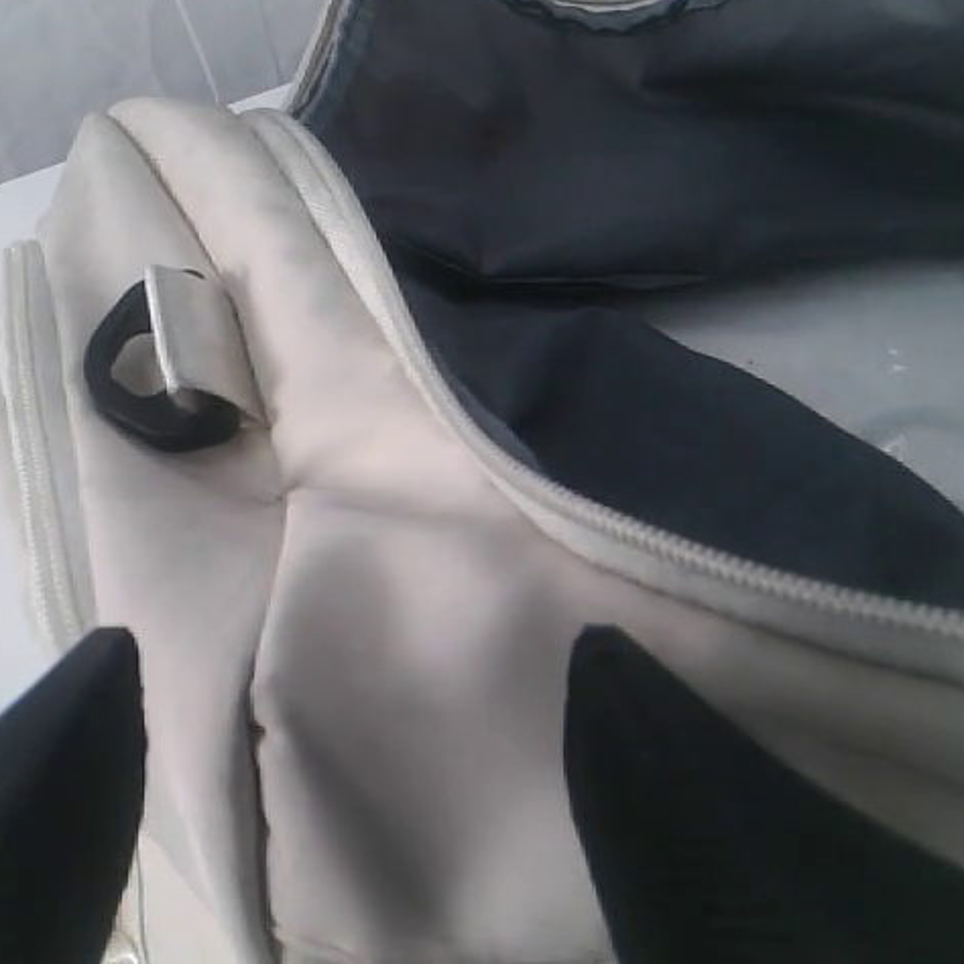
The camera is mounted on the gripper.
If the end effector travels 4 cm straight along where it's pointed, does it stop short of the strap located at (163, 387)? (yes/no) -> Yes
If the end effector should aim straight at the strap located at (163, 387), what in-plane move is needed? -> Jog 3.6 cm left and 1.1 cm up.
